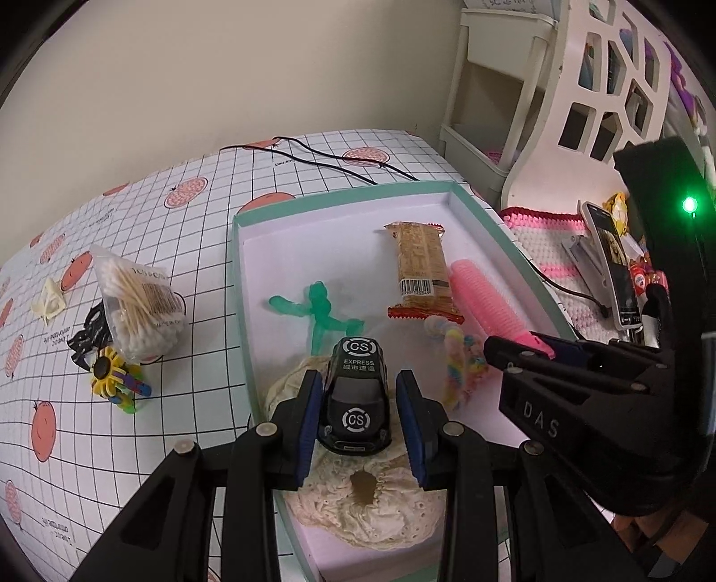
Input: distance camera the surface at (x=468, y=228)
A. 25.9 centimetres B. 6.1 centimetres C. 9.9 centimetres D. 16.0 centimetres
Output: A. 25.9 centimetres
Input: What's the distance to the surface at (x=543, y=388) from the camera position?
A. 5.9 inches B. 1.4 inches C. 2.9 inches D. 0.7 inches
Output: C. 2.9 inches
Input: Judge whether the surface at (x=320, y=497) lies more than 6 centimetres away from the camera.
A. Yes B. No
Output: A. Yes
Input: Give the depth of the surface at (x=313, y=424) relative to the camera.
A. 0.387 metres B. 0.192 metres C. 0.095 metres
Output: C. 0.095 metres
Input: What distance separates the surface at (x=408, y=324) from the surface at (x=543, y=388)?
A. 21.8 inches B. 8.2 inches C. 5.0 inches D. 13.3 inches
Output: C. 5.0 inches
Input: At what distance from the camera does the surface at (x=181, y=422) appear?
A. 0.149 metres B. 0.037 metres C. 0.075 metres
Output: A. 0.149 metres
